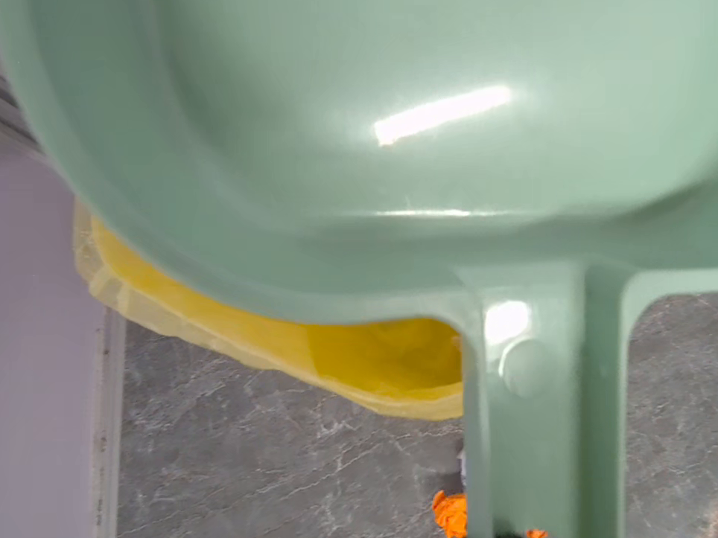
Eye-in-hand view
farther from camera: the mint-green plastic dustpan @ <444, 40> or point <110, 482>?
Probably point <110, 482>.
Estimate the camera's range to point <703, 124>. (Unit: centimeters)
That's 9.8 centimeters.
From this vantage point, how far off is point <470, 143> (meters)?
The depth is 0.099 meters.
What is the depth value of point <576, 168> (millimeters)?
About 100 millimeters from the camera.
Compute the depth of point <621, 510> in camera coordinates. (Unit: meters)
0.079 meters from the camera.
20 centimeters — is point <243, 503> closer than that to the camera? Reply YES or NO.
NO
